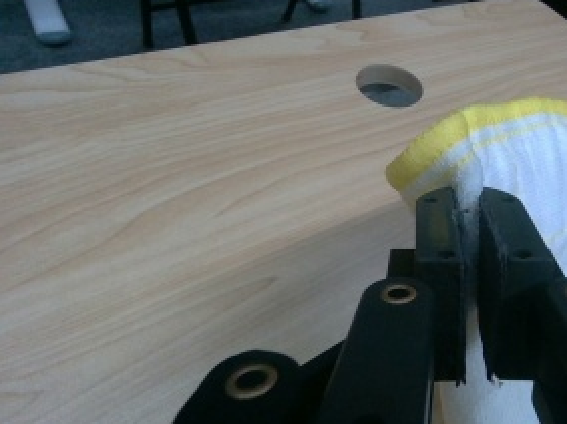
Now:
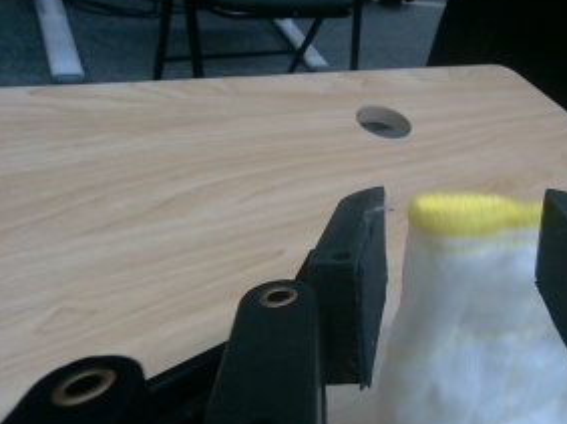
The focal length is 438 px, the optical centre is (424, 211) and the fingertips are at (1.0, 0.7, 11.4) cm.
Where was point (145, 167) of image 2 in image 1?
[100, 180]
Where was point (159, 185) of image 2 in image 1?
[117, 204]
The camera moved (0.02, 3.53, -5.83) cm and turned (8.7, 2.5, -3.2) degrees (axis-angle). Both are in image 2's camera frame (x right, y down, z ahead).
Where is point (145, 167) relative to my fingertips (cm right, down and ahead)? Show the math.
Same point in image 1: (100, 180)
Lens distortion: small
With the camera's turn undone = (100, 180) rotated by (-8.7, -2.5, 3.2) degrees = (71, 227)
Parallax in x = 71 - 145 = -74 px
Pixels from centre = 71 - 424 = -353 px
Depth = (focal length × move right - pixels from centre × move ahead) / parallax = (438 × 0.02 - (-353) × (-5.83)) / (-74) = (8.76 - 2057.99) / (-74) = -2049.23 / (-74) = 27.7 cm
Right of the camera ≈ -17.8 cm
Down from the camera ≈ -2.8 cm
Offset = (right, down, depth) - fingertips = (-17.8, -2.8, 27.7) - (1.0, 0.7, 11.4) = (-18.8, -3.5, 16.3) cm
Between the fingers? no
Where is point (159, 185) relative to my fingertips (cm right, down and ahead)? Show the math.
Same point in image 1: (117, 204)
Lens distortion: small
With the camera's turn undone = (117, 204) rotated by (-8.7, -2.5, 3.2) degrees = (85, 253)
Parallax in x = 85 - 159 = -74 px
Pixels from centre = 85 - 424 = -339 px
Depth = (focal length × move right - pixels from centre × move ahead) / parallax = (438 × 0.02 - (-339) × (-5.83)) / (-74) = (8.76 - 1976.37) / (-74) = -1967.61 / (-74) = 26.6 cm
Right of the camera = (x - centre x) × depth / focal length = (159 - 424) × 26.6 / 438 = -16.1 cm
Down from the camera = (y - centre y) × depth / focal length = (185 - 211) × 26.6 / 438 = -1.6 cm
Offset = (right, down, depth) - fingertips = (-16.1, -1.6, 26.6) - (1.0, 0.7, 11.4) = (-17.1, -2.3, 15.2) cm
Between the fingers? no
